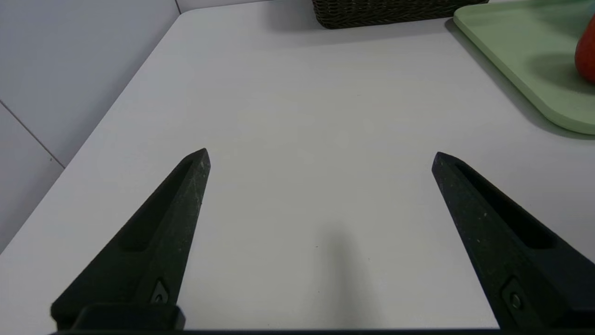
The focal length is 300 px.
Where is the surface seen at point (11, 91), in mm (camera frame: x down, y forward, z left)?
(-63, 248, 238)

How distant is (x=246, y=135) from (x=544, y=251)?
0.241 meters

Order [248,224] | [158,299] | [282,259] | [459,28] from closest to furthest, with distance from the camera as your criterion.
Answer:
[158,299] < [282,259] < [248,224] < [459,28]

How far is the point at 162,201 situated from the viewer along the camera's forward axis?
0.090m

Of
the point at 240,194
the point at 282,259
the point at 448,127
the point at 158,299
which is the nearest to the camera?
the point at 158,299

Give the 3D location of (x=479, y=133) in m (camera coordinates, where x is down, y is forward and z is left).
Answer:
(-0.029, 0.254, -0.154)

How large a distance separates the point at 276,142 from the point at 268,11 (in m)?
0.346

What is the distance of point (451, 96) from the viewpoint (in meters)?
0.295

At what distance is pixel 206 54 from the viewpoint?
42.0 centimetres

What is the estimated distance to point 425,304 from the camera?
0.163 meters

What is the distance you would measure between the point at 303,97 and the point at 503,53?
0.232m

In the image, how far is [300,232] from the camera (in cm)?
20.4

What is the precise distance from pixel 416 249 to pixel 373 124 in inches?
5.00

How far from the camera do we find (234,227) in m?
0.212

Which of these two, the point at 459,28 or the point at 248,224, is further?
the point at 459,28

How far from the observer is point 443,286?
169 mm

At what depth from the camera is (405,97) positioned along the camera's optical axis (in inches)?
11.83

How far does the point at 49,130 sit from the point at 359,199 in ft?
0.953

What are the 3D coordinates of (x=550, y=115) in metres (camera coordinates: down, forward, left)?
(-0.043, 0.249, -0.211)

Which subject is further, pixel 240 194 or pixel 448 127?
pixel 448 127

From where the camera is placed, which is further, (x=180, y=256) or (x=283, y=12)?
(x=283, y=12)

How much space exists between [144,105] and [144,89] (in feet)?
0.136

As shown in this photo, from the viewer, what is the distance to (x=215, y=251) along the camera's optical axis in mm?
200
